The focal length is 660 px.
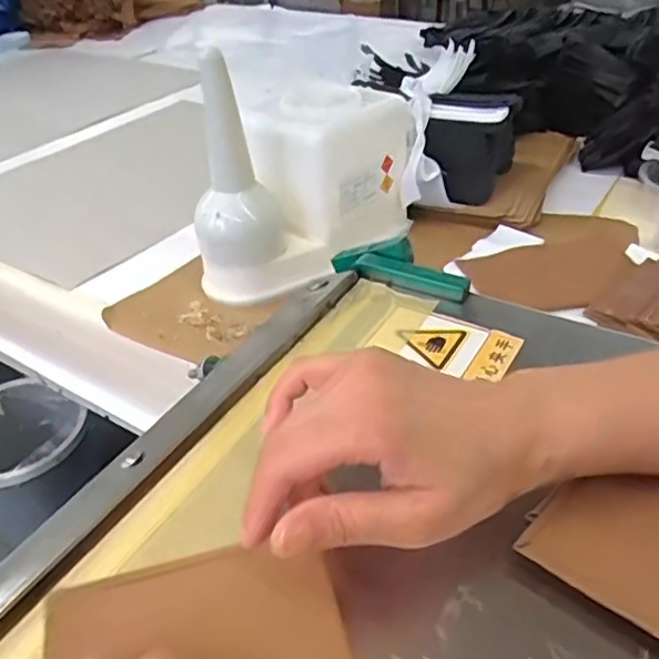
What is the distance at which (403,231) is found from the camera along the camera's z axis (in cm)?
77.7

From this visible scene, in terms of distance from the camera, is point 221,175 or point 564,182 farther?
point 564,182

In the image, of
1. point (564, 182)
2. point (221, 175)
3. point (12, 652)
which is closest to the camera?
point (12, 652)

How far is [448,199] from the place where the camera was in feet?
2.481

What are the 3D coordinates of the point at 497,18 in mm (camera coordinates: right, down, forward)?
(354, -656, 1385)

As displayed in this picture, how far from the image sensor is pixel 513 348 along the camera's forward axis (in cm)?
39.5

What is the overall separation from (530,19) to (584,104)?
59.7 centimetres

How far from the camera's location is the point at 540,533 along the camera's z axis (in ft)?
0.911

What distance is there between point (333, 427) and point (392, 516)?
0.127ft

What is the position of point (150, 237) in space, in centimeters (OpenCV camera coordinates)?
(-22.5, -11.5, 82.5)

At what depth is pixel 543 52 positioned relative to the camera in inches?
35.16

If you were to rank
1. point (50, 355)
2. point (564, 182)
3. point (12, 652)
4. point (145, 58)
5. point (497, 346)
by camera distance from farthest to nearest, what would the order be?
point (145, 58) > point (564, 182) > point (50, 355) > point (497, 346) > point (12, 652)

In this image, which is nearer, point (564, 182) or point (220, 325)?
point (220, 325)

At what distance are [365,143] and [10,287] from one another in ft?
1.421

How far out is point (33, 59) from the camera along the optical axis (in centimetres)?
157.8

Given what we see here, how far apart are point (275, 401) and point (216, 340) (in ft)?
1.096

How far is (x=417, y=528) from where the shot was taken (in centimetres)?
24.2

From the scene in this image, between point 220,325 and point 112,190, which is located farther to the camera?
point 112,190

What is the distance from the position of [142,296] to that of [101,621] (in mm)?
457

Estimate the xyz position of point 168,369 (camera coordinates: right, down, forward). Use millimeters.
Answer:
(-155, 39, 630)

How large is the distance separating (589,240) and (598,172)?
16.8cm

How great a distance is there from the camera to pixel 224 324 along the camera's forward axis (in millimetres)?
636

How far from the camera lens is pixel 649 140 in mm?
800
